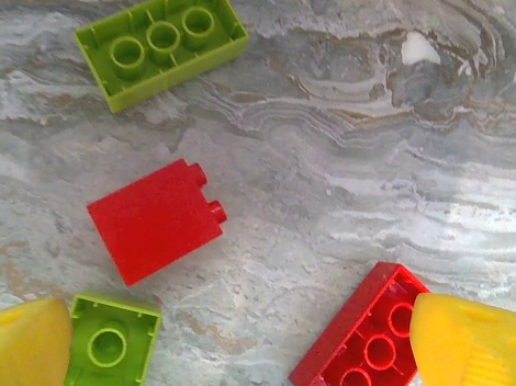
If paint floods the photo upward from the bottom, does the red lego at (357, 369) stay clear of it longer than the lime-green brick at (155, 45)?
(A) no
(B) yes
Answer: (A)
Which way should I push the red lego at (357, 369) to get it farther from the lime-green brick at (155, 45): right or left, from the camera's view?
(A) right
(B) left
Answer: (A)
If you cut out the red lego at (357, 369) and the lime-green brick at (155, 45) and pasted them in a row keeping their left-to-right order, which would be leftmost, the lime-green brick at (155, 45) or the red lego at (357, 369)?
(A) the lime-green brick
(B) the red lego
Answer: (A)
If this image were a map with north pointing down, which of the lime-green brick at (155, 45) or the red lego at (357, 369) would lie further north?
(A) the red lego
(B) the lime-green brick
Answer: (A)
